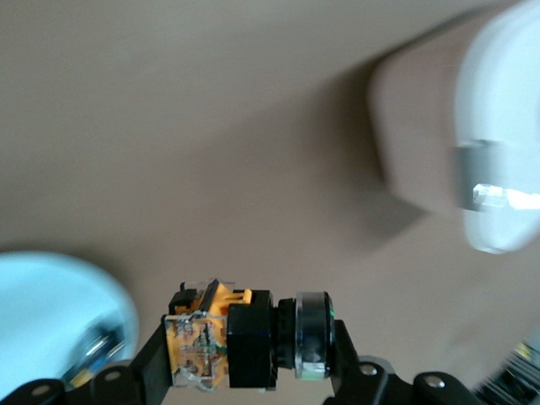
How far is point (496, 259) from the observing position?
0.675 meters

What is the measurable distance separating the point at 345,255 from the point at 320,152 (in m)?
0.154

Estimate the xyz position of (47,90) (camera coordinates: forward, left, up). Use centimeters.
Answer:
(26.7, 17.3, 8.7)

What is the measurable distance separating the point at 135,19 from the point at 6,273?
9.22 inches

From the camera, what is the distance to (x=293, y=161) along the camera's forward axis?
1.271 feet

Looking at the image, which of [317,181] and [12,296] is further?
[317,181]

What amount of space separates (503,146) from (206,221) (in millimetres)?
292

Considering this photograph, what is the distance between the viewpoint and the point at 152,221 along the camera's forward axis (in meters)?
0.332

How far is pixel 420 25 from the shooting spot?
417 millimetres

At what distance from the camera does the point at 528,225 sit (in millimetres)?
372

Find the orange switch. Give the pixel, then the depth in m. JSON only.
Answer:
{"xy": [220, 336], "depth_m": 0.131}

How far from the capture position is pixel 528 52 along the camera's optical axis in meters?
0.284

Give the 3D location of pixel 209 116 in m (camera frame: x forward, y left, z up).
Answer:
(0.330, 0.058, 0.083)

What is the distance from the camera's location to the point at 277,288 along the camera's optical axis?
42.6 cm

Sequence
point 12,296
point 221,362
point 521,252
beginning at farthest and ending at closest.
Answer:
point 521,252, point 12,296, point 221,362

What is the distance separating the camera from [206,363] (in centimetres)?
13.2

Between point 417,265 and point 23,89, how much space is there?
0.549 meters

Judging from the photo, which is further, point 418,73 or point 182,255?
point 182,255
